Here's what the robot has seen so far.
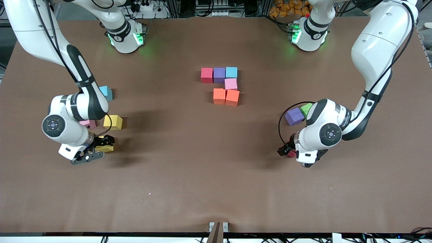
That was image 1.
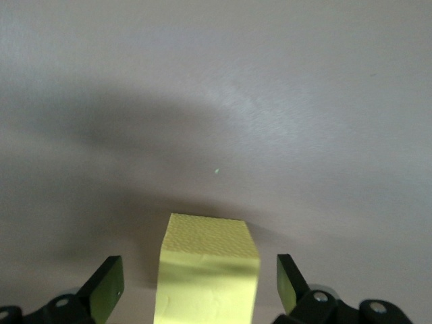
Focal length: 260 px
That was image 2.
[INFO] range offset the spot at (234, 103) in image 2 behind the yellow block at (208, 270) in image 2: 4.6 cm.
